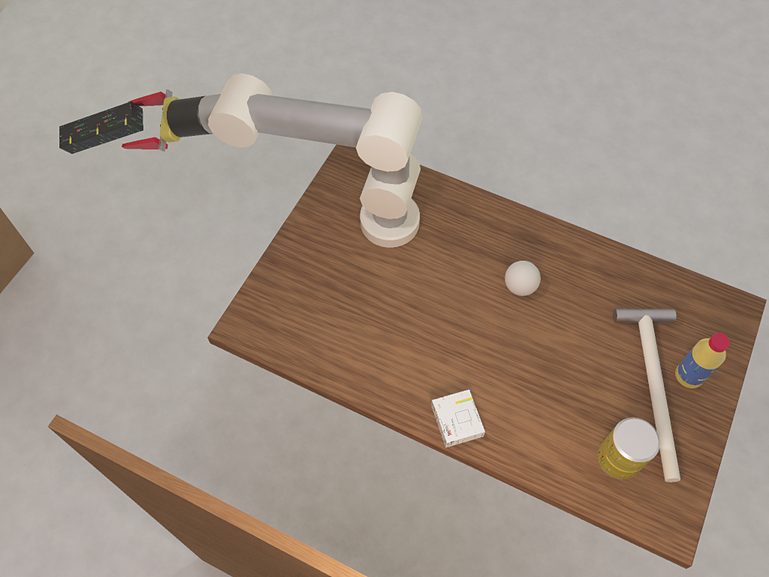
Does the can at <628, 448> appear deeper in the image than point <402, 283>? Return a boolean.
Answer:
False
What's the z-distance of the box at <101, 128> from the camera?
Answer:
Approximately 151 centimetres
Is the gap between the camera and the hammer at <655, 379> smaller than 300 centimetres? Return a boolean.
Answer:
True
Which is closer: point <185, 429>, the bottle at <702, 361>?
Answer:
The bottle at <702, 361>
What distance separates point <657, 447> from the camera?
Answer:
Approximately 122 centimetres
Which of point <616, 469> and point <372, 502> is at the greater distance from the camera?
Answer:
Point <372, 502>
